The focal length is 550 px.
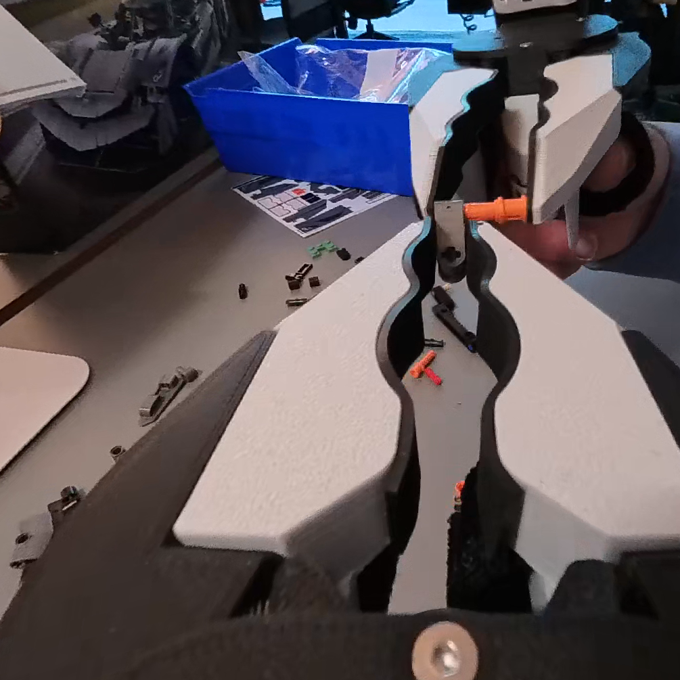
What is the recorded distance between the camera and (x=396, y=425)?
7.9 cm

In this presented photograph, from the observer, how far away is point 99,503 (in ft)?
0.251

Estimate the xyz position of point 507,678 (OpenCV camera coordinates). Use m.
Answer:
(0.015, 0.029, 0.049)

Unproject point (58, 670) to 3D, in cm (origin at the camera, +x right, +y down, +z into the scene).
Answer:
(-2.5, 3.1, 6.2)

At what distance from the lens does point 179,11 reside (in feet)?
2.106

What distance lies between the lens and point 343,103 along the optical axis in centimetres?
50.1

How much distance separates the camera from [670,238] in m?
0.285

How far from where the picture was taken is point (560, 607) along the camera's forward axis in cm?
5.6

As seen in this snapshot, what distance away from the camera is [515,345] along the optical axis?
3.46 inches

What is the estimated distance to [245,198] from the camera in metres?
0.608

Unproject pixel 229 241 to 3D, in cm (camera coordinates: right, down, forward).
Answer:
(-9.9, -9.8, 54.2)

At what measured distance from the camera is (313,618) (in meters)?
0.057
